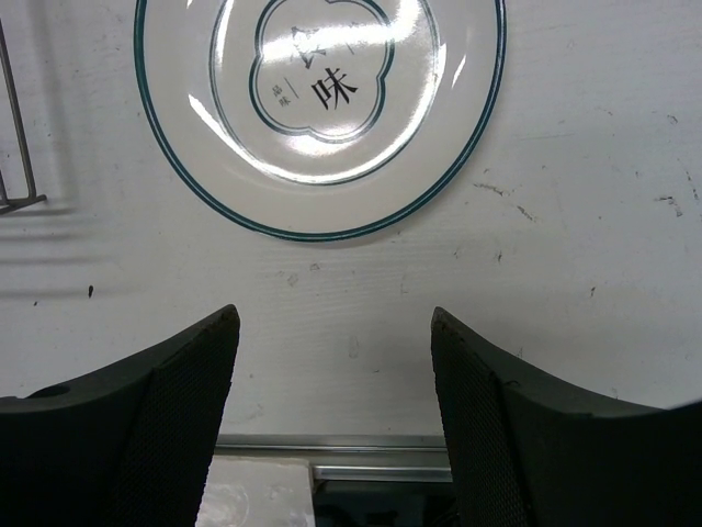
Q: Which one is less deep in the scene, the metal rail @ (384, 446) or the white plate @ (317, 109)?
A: the white plate
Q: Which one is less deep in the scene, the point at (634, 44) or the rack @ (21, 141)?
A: the point at (634, 44)
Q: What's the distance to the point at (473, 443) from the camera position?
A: ~9.8 cm
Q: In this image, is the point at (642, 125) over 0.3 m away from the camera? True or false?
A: false
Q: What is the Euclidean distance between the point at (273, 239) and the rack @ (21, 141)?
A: ~16.4 cm
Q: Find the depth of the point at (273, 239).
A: ~24.2 cm
